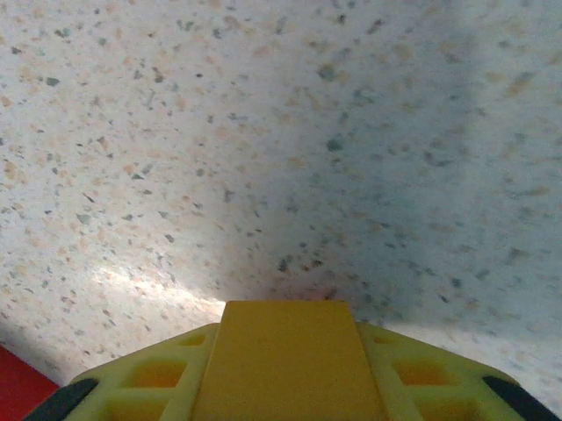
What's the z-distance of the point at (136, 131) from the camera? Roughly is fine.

4 inches

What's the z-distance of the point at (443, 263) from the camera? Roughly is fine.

4 inches

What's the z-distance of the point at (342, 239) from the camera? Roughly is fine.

4 inches

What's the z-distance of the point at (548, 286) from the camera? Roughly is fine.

4 inches

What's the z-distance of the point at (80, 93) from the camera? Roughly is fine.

4 inches

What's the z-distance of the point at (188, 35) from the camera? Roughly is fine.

3 inches

